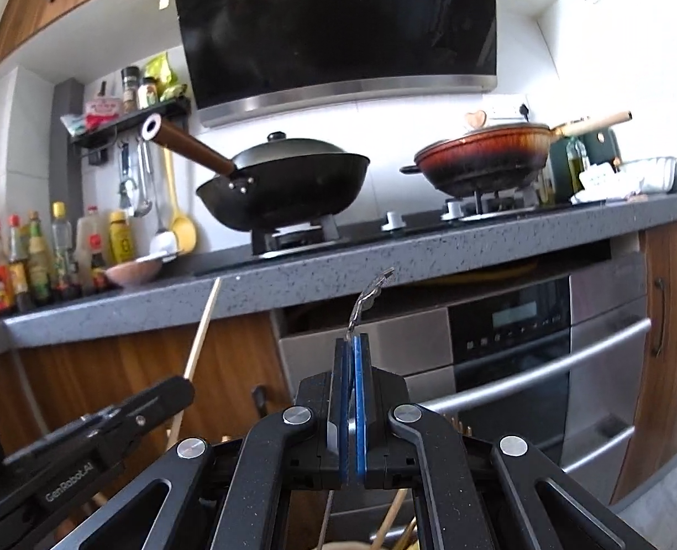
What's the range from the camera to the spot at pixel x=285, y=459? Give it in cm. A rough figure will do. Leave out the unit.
7

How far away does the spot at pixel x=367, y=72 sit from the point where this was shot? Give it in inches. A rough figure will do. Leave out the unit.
32

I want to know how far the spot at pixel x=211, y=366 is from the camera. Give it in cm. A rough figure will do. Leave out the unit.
38

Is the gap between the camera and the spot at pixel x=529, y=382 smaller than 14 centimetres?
no

